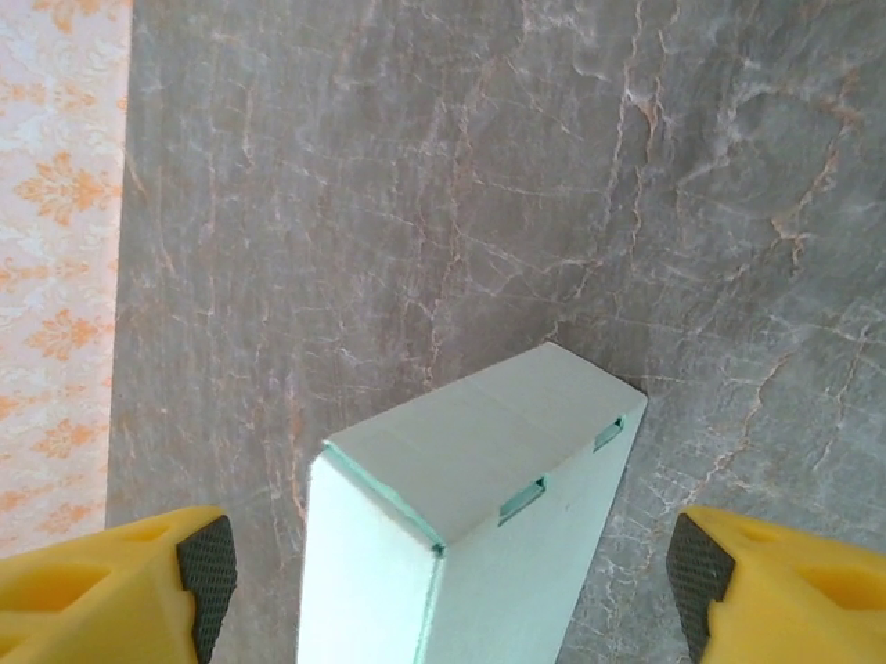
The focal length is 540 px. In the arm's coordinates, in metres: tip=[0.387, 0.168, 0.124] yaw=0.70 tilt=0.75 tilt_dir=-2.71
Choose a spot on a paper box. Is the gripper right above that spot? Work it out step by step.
Paper box: pixel (460, 505)
Spot straight below the gripper: (676, 369)
Offset right in the image ~ -0.011 m
Offset up in the image ~ -0.009 m
Image right, in the arm's axes = (cos(yaw), sin(yaw)) = (cos(0.70), sin(0.70)) = (0.765, 0.644)
Image up, in the arm's axes = (-sin(yaw), cos(yaw)) = (-0.644, 0.765)
Move = offset right * image right + offset up * image up = -0.011 * (0.765, 0.644) + (-0.009) * (-0.644, 0.765) = (-0.003, -0.014) m
New position = tip + move = (0.387, 0.168) + (-0.003, -0.014) = (0.384, 0.154) m
Length of the move = sqrt((-0.003)**2 + (-0.014)**2) = 0.014 m
Lined up (within 0.02 m)? 0.014 < 0.02, so yes
